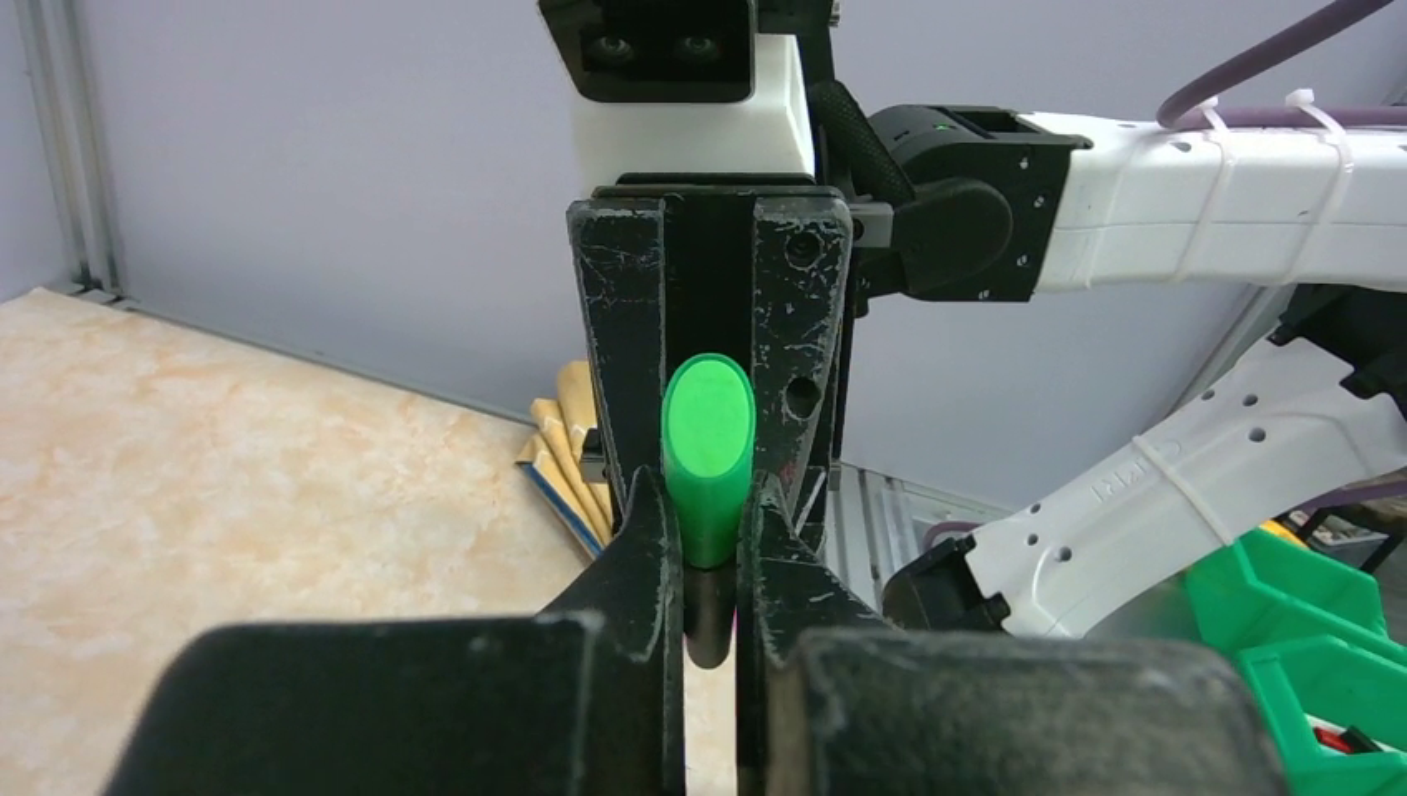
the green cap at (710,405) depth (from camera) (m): 0.118
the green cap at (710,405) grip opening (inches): 0.6
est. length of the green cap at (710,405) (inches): 1.5
